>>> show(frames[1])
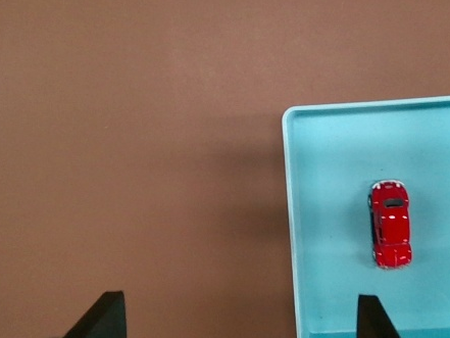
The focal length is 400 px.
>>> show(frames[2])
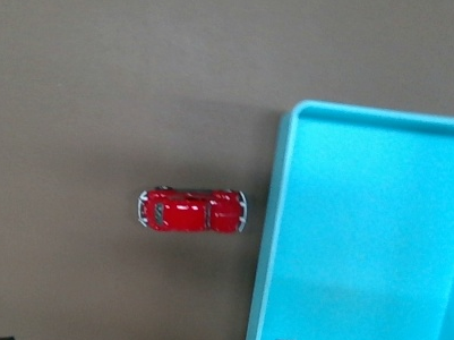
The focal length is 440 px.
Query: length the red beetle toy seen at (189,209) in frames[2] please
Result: 11.7 cm
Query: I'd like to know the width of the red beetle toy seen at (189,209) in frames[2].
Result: 4.5 cm
